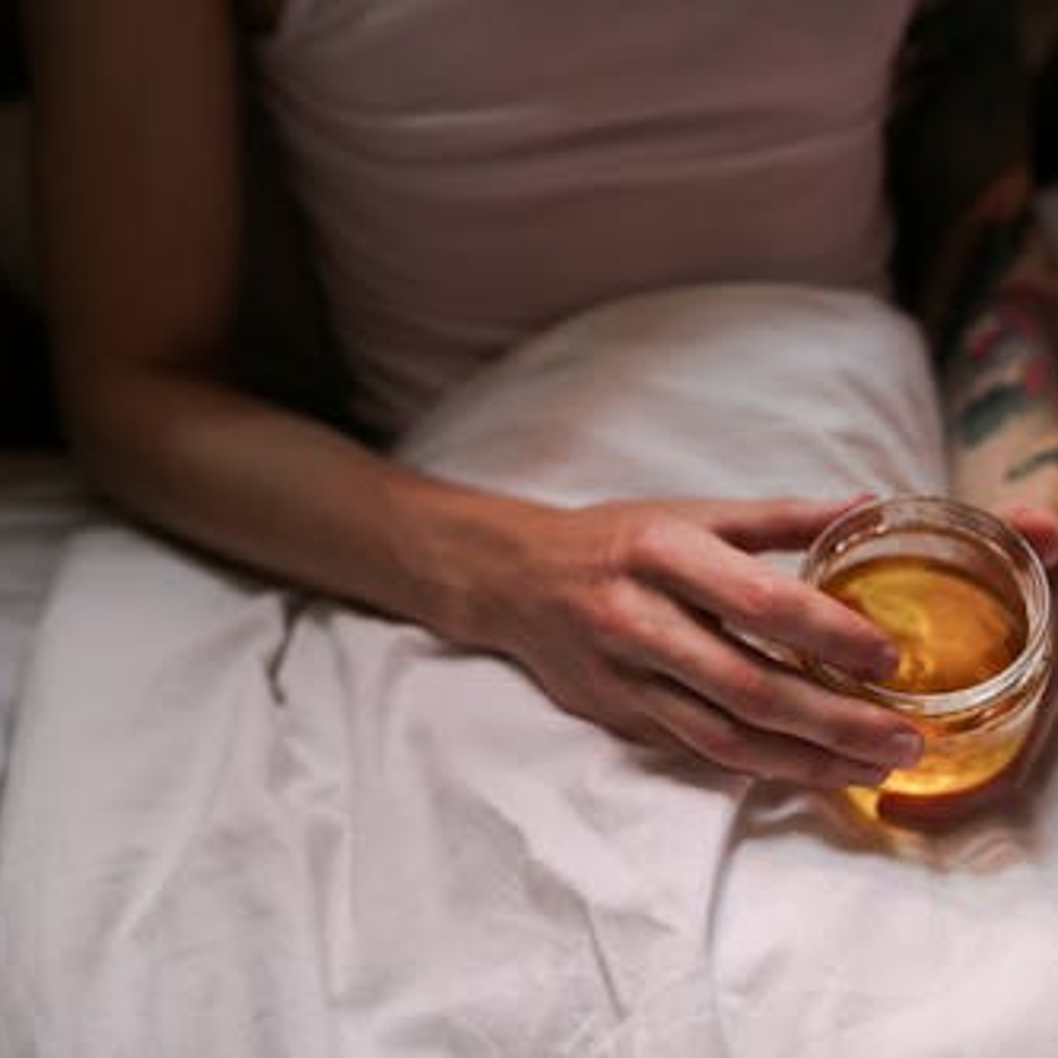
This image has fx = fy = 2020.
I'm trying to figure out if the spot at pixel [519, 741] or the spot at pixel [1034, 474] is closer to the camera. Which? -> the spot at pixel [519, 741]
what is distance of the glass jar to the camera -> approx. 610 millimetres
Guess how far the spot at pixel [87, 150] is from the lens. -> approx. 676 millimetres
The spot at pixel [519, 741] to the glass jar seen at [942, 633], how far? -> approx. 135 millimetres
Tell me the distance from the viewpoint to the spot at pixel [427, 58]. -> approx. 674 millimetres
